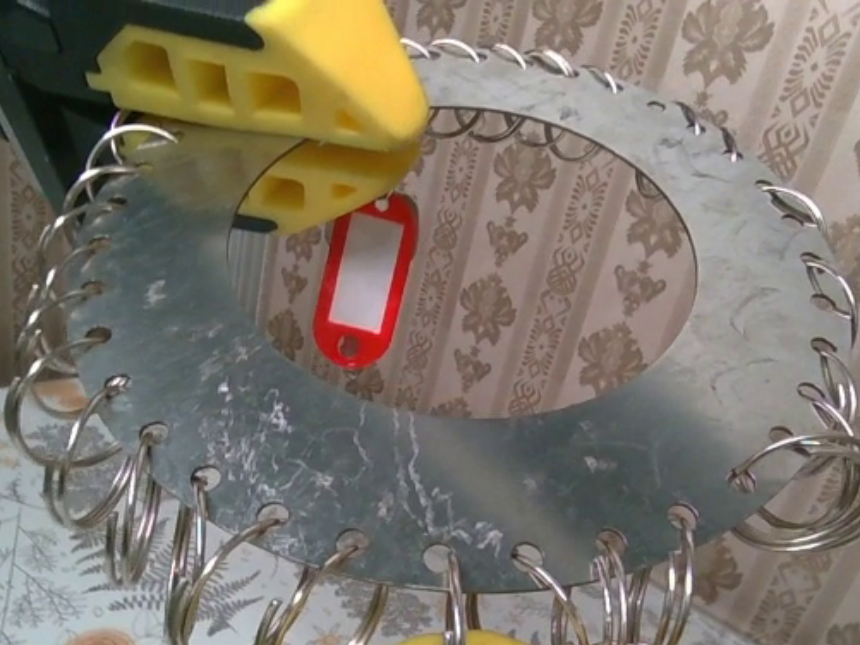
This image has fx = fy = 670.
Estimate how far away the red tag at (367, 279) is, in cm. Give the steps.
Physical size ≈ 2.1 cm
Edges: (325, 270), (404, 287)
Size in pixels = √((404 − 325)² + (287 − 270)²) = 81 px
Distance = focal length × physical size ÷ size in pixels = 670 × 2.1 ÷ 81 = 17.4 cm
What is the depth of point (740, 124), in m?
0.515
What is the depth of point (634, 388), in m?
0.102
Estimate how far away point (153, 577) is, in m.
0.449
